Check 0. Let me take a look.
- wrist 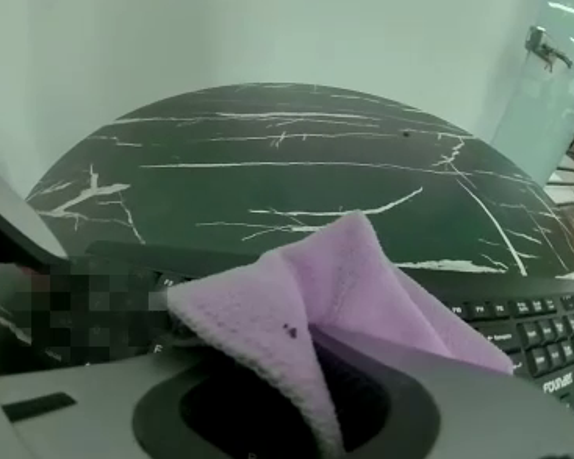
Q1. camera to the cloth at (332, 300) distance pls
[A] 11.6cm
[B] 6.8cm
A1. A

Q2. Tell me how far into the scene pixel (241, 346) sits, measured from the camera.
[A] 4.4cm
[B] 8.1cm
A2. B

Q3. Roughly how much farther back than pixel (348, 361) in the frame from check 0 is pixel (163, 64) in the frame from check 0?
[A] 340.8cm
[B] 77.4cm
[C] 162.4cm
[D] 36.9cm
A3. D

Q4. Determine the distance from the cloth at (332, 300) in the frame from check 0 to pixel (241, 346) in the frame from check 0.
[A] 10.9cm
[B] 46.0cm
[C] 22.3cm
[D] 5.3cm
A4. D

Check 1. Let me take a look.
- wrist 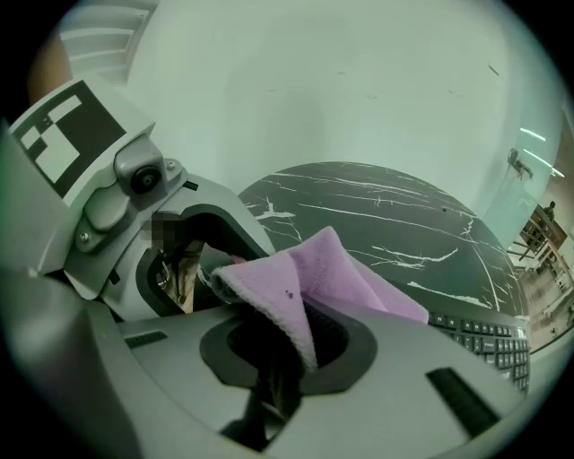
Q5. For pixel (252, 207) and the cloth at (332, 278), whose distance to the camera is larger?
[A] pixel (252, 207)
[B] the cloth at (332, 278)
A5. A

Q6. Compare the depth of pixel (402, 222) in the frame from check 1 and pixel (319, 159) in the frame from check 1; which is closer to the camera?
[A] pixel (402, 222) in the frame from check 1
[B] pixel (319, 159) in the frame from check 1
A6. A

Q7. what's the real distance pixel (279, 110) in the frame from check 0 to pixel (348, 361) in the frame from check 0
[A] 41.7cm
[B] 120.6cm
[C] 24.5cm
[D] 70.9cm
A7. A

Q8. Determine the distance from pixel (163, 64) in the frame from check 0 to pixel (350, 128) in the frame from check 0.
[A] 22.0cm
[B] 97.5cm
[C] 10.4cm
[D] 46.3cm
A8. D

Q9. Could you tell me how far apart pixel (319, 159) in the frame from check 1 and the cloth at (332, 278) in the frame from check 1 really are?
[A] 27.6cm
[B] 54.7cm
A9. B

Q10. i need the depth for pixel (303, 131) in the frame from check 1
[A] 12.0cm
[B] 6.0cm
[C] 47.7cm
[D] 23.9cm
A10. C

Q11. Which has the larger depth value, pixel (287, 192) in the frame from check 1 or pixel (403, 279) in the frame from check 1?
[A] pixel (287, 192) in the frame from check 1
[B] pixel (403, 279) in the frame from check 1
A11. A

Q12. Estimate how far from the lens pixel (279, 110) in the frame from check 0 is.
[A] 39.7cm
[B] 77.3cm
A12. A

